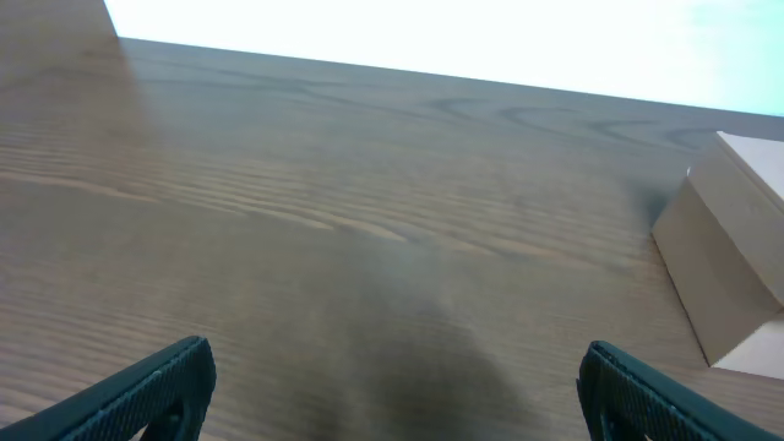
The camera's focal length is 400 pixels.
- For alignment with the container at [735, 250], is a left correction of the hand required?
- Nope
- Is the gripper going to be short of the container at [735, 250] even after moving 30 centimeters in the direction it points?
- Nope
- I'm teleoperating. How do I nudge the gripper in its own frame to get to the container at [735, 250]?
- Right 21.4 centimeters, down 5.3 centimeters, forward 14.4 centimeters
